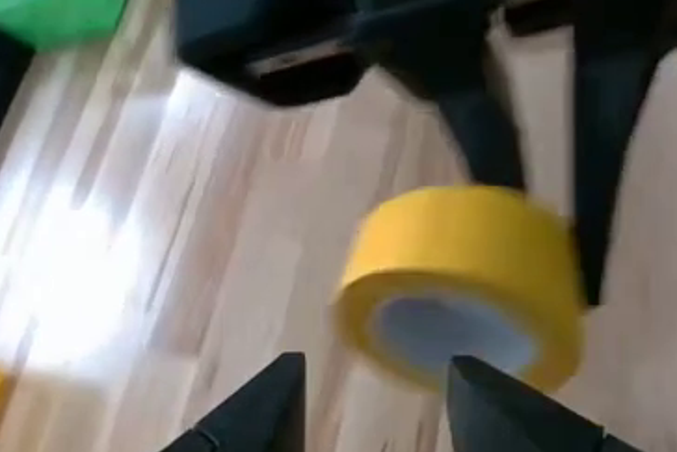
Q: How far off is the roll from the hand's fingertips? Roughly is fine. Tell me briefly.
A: roughly 33 mm
